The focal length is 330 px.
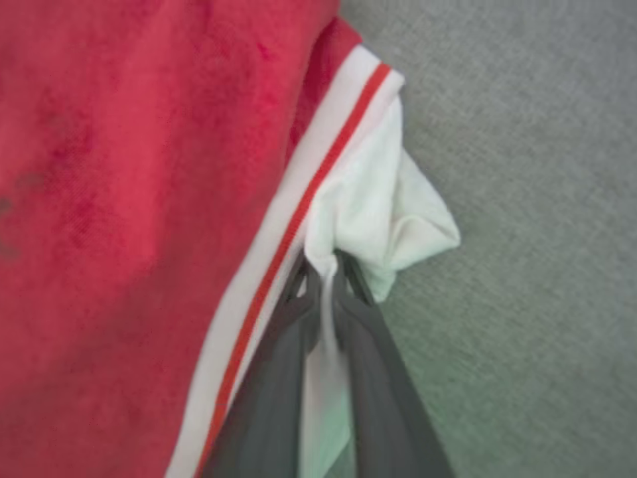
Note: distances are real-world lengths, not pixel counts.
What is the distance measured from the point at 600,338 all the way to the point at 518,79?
0.082 metres

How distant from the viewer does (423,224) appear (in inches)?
3.53

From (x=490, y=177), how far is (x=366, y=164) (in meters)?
0.037

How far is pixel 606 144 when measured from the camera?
0.309 feet

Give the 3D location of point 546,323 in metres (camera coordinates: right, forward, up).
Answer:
(0.068, 0.094, -0.025)

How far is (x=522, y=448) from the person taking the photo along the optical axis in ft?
0.314

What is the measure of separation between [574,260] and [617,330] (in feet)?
0.087

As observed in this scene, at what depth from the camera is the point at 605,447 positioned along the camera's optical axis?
0.096m

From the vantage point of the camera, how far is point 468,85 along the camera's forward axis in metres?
0.092

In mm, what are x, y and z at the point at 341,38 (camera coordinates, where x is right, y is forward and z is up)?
(7, 91, 58)

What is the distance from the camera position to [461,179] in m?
0.093

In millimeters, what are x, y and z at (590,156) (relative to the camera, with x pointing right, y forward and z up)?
(82, 94, 25)

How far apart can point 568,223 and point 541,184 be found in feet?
0.047

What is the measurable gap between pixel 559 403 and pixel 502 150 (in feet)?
0.259

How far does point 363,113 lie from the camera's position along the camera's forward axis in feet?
0.297

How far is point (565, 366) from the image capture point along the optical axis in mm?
95

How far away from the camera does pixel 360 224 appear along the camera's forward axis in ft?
0.288
